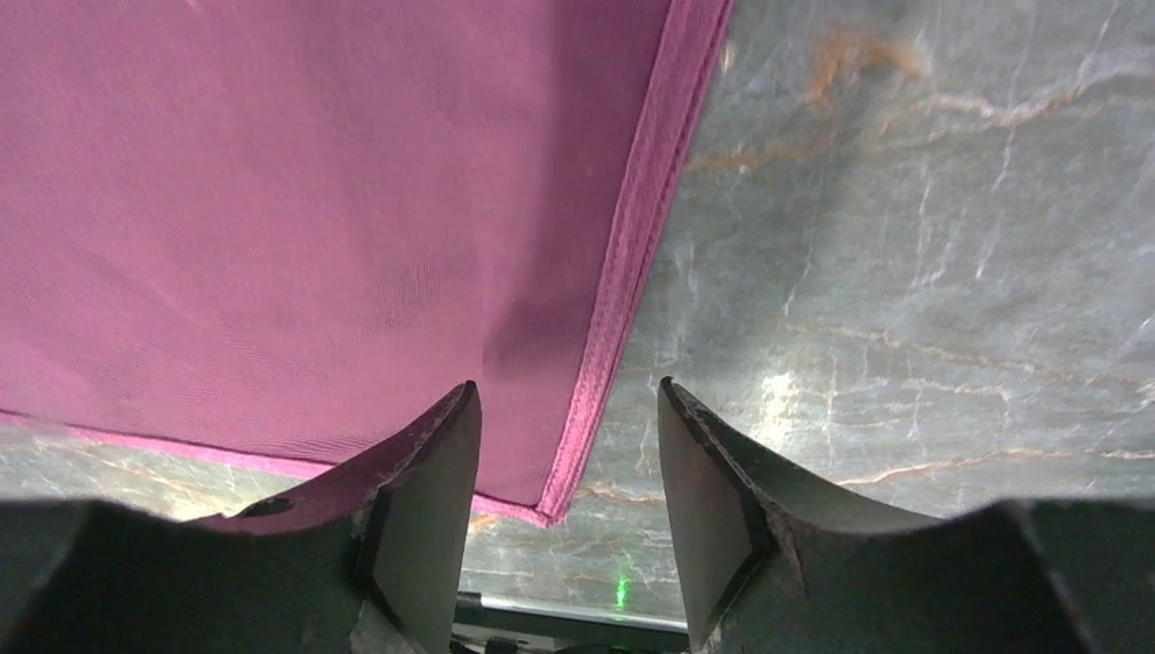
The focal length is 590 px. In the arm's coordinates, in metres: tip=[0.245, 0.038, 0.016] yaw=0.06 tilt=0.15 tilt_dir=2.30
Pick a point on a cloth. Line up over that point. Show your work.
Cloth: pixel (334, 191)
Going straight down, the gripper lands at: (572, 365)
Offset right in the image ≈ -0.051 m
Offset up in the image ≈ 0.050 m
Image right, in the arm's axes = (cos(yaw), sin(yaw)) = (cos(0.06), sin(0.06)) = (0.998, 0.060)
Image up, in the arm's axes = (-sin(yaw), cos(yaw)) = (-0.060, 0.998)
Move = offset right × image right + offset up × image up = -0.051 × (0.998, 0.060) + 0.050 × (-0.060, 0.998) = (-0.054, 0.047) m
New position = tip + move = (0.245, 0.038) + (-0.054, 0.047) = (0.191, 0.085) m
Length of the move = √((-0.054)² + 0.047²) = 0.072 m
Lined up before the move (within 0.02 m)? 0.072 ≥ 0.02, so no
